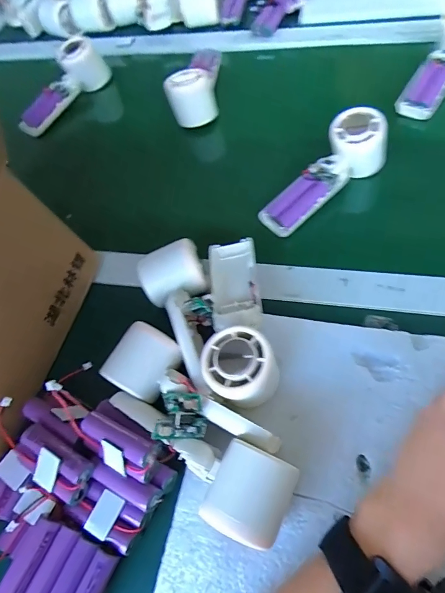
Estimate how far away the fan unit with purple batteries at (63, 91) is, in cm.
59.9
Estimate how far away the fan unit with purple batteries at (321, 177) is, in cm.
43.4
